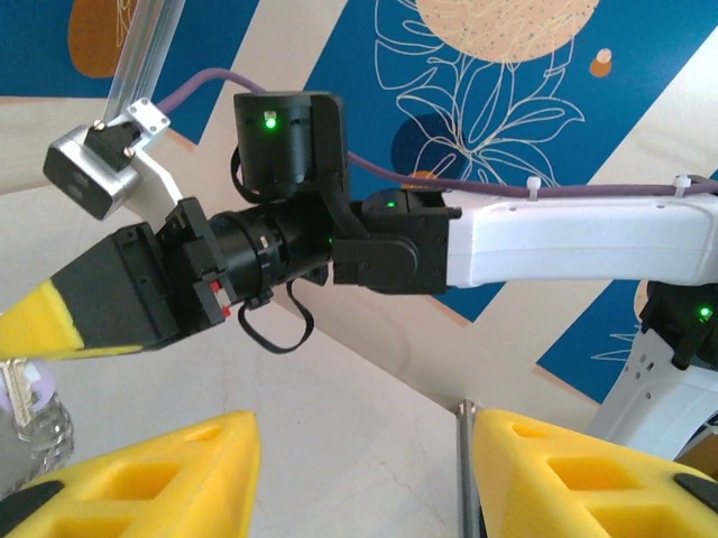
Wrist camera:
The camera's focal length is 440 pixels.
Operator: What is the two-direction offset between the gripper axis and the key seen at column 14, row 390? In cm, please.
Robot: left: 16.3 centimeters / down: 6.7 centimeters
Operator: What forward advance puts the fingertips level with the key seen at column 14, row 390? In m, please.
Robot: 0.088 meters
